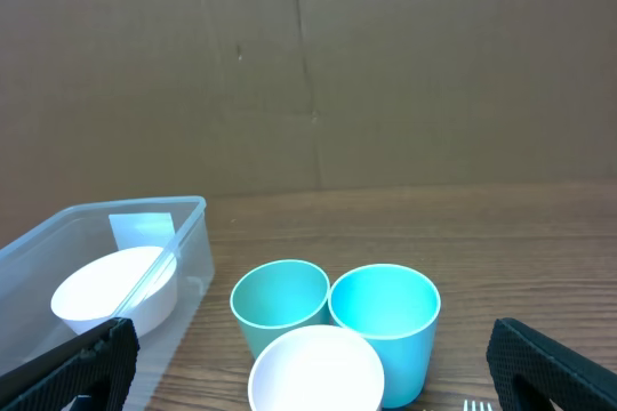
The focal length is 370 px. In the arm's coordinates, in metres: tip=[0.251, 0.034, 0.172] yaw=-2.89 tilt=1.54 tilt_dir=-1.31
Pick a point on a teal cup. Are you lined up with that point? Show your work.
Teal cup: at (385, 297)
Where the gripper would land if it went straight down: below the image
Gap right in the image: about 0.046 m
Gap up in the image: about 0.163 m
Image right, in the arm's axes = (cos(yaw), sin(yaw)) = (cos(-2.89), sin(-2.89)) = (-0.969, -0.249)
Image up, in the arm's axes = (-sin(yaw), cos(yaw)) = (0.249, -0.969)
Move = gap right * image right + gap up * image up = 0.046 * (-0.969, -0.249) + 0.163 * (0.249, -0.969) = (-0.004, -0.169) m
Goal = tip + move = (0.251, 0.034) + (-0.004, -0.169) = (0.247, -0.135) m
Distance to move = sqrt((-0.004)^2 + (-0.169)^2) = 0.169 m
Lined up (within 0.02 m)? 0.169 >= 0.02, so no
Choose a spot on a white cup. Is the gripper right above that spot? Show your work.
White cup: at (317, 371)
Where the gripper would land if it went straight down: below the image
Gap right in the image: about -0.009 m
Gap up in the image: about 0.086 m
Image right, in the arm's axes = (cos(yaw), sin(yaw)) = (cos(-2.89), sin(-2.89)) = (-0.969, -0.249)
Image up, in the arm's axes = (-sin(yaw), cos(yaw)) = (0.249, -0.969)
Move = gap right * image right + gap up * image up = -0.009 * (-0.969, -0.249) + 0.086 * (0.249, -0.969) = (0.030, -0.081) m
Goal = tip + move = (0.251, 0.034) + (0.030, -0.081) = (0.281, -0.047) m
Distance to move = sqrt(0.030^2 + (-0.081)^2) = 0.086 m
Lined up (within 0.02 m)? 0.086 >= 0.02, so no
